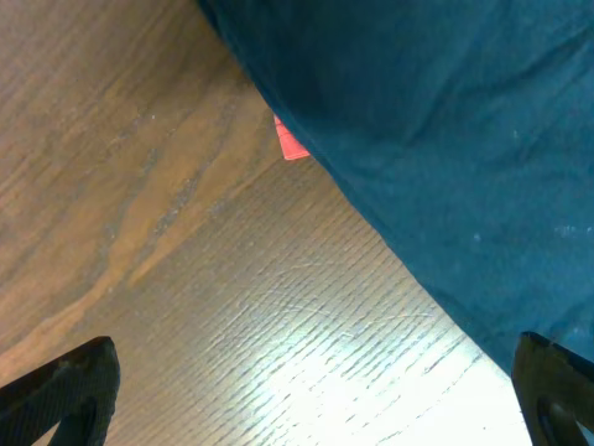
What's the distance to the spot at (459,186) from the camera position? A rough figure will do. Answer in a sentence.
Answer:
The camera's distance to the spot at (459,186) comes out to 205 millimetres.
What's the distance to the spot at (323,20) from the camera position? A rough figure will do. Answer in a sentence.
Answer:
The camera's distance to the spot at (323,20) comes out to 199 millimetres.
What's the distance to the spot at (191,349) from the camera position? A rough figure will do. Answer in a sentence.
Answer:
The camera's distance to the spot at (191,349) comes out to 231 millimetres.
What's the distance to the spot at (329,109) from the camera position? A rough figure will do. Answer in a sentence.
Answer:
The camera's distance to the spot at (329,109) comes out to 204 millimetres.
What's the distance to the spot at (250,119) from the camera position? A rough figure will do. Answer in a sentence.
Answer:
The camera's distance to the spot at (250,119) comes out to 212 millimetres.
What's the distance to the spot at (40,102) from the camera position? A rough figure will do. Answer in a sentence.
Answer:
The camera's distance to the spot at (40,102) comes out to 219 millimetres.
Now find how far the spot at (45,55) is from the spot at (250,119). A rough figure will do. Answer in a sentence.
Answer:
The real-world distance between the spot at (250,119) and the spot at (45,55) is approximately 114 millimetres.
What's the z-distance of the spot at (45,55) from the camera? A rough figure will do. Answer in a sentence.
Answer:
The z-distance from the camera to the spot at (45,55) is 215 millimetres.
